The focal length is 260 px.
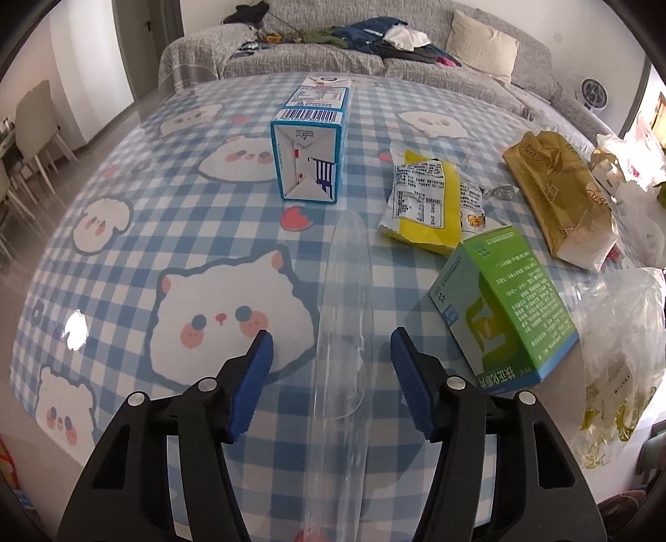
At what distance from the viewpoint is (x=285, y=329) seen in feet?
0.432

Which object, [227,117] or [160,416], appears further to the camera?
[227,117]

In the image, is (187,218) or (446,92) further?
(446,92)

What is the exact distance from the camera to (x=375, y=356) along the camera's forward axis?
12.6 centimetres

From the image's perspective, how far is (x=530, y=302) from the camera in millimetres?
88

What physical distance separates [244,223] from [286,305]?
2.75 inches

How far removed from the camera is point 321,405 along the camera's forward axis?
0.112 metres

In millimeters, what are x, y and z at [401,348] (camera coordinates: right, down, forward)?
(30, 32, 103)

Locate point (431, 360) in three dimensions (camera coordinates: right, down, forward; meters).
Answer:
(0.038, 0.033, 0.088)

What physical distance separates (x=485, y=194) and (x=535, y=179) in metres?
0.088

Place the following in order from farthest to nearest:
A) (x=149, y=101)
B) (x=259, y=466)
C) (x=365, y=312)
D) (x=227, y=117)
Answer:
(x=149, y=101), (x=227, y=117), (x=365, y=312), (x=259, y=466)

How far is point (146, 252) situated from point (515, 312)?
0.743 ft

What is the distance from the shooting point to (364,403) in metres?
0.113

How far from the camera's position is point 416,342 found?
130 mm

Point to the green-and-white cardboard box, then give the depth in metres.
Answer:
[506,317], 0.087 metres

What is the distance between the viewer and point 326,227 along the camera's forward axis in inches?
6.64

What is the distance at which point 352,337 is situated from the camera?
13.1cm

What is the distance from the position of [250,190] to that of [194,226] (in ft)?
0.171
